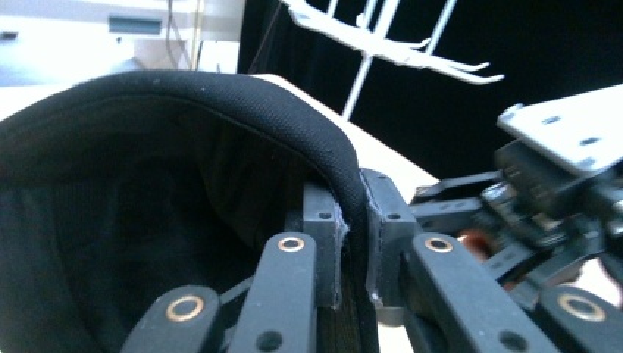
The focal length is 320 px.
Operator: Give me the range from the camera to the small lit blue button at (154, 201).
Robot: I can't see the small lit blue button here.
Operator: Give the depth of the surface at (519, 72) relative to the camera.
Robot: 102.1 cm
